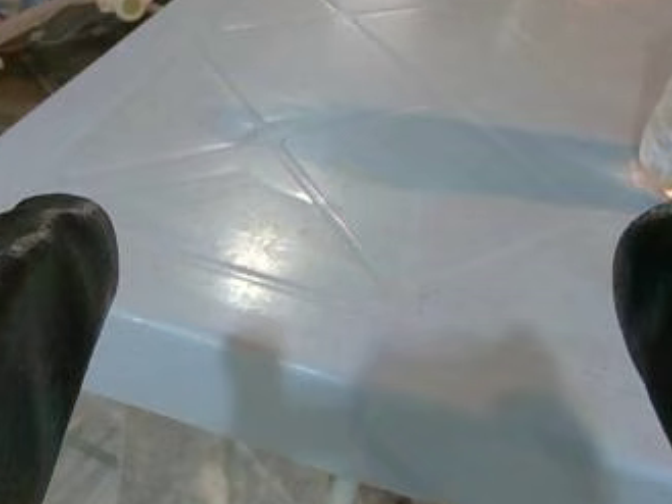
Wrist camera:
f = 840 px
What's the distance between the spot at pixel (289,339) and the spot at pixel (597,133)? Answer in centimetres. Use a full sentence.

The distance separating the spot at pixel (289,339) and the spot at pixel (597,133) is roughly 23.3 cm.

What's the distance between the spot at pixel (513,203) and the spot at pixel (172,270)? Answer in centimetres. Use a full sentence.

The distance separating the spot at pixel (513,203) and the spot at pixel (172,270) is roughly 14.8 cm.

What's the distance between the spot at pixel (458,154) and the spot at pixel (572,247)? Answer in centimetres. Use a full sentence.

The distance separating the spot at pixel (458,154) and the spot at pixel (572,247) is roughly 7.3 cm.

